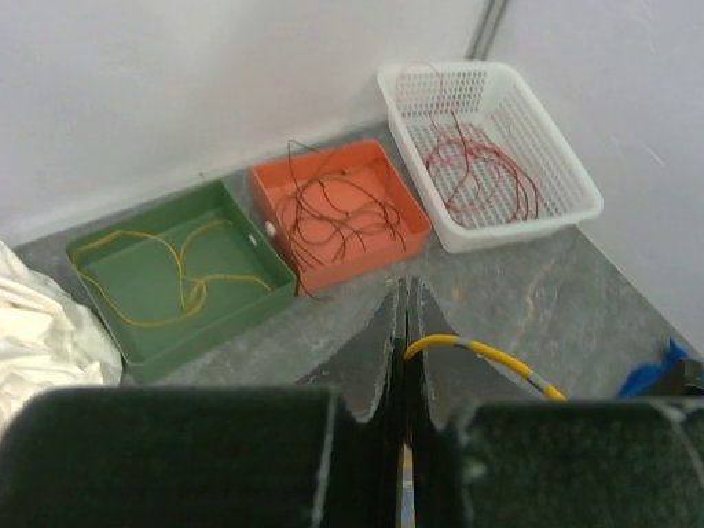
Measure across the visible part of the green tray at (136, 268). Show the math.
True size ≈ 20.7 cm
Edges: (100, 317), (262, 234)
Size in pixels = √((262 − 100)² + (317 − 234)²) = 182 px
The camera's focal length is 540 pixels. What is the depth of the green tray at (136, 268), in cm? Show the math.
Depth = focal length × true size / size in pixels = 540 × 20.7 / 182 = 61.4 cm
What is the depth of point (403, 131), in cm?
78.5
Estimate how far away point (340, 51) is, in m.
0.788
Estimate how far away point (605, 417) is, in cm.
3.3
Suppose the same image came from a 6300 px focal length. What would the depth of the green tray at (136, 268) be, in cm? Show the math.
Depth = focal length × true size / size in pixels = 6300 × 20.7 / 182 = 716.5 cm
